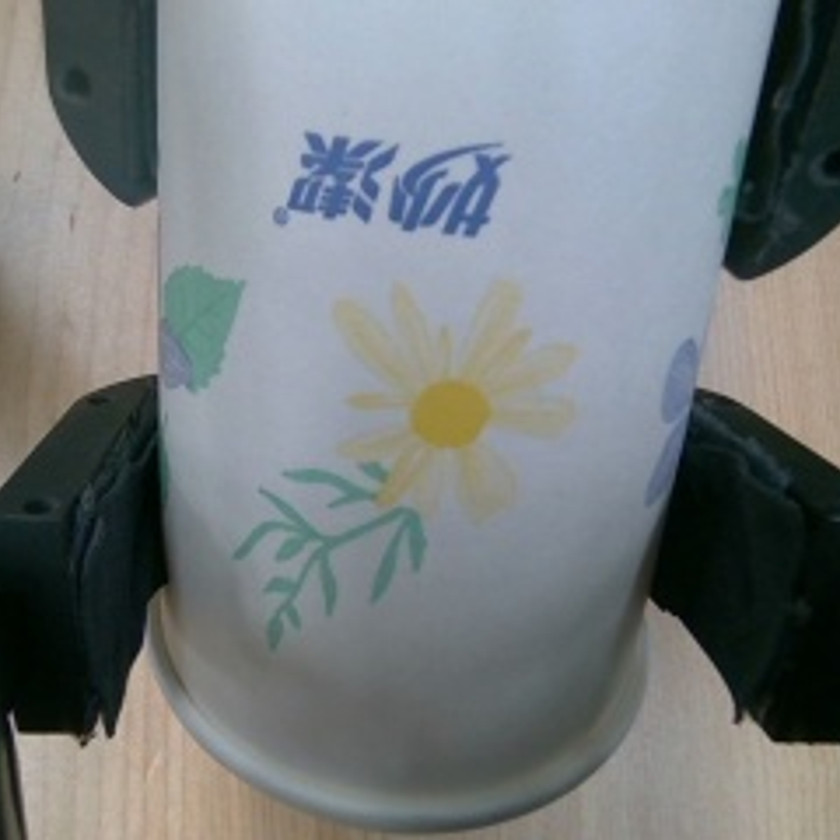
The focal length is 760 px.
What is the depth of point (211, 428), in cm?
6.3
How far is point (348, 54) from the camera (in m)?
0.05
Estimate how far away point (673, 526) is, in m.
0.08
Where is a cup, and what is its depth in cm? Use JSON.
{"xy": [453, 166], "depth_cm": 5.0}
